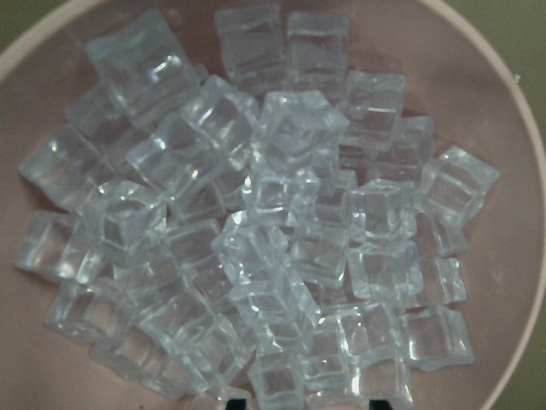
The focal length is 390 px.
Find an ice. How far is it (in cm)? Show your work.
Position in the image: (141, 61)
Endpoints: (123, 29), (167, 112)
Size in the image = sqrt((167 - 123)**2 + (112 - 29)**2) = 94 px
Real size ~ 2.7 cm
Distance from the camera = focal length * real size / size in the image = 390 * 2.7 / 94 = 11.2 cm
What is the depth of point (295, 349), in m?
0.162
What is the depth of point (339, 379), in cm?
16.4
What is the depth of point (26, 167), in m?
0.127
